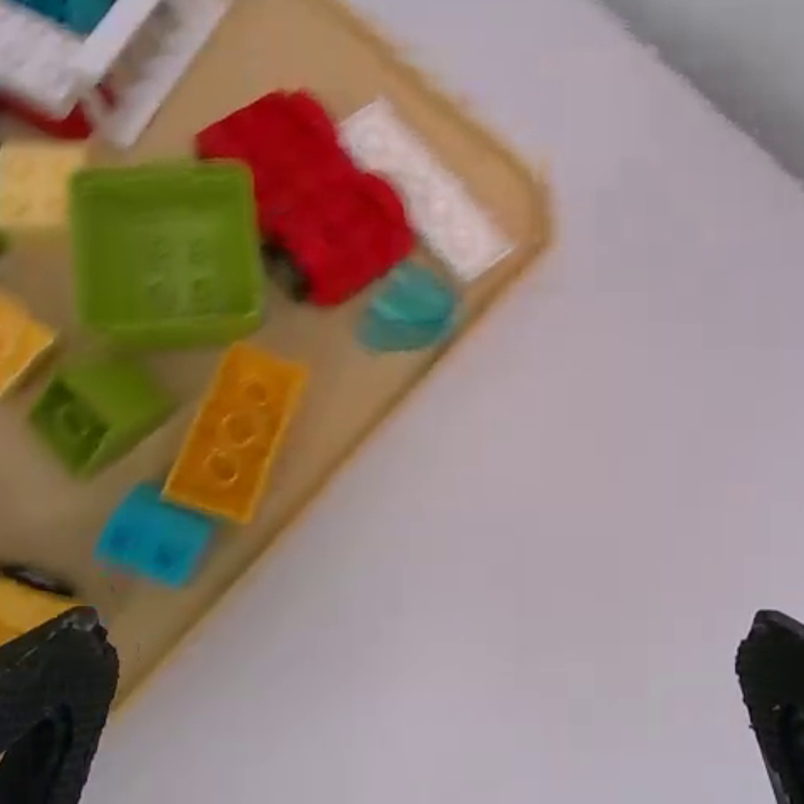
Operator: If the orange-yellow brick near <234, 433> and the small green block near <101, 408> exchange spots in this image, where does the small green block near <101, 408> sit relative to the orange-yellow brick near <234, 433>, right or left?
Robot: Right
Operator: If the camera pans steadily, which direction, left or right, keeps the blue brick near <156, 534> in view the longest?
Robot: Left
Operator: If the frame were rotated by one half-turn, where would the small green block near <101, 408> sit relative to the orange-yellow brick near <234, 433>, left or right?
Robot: Right
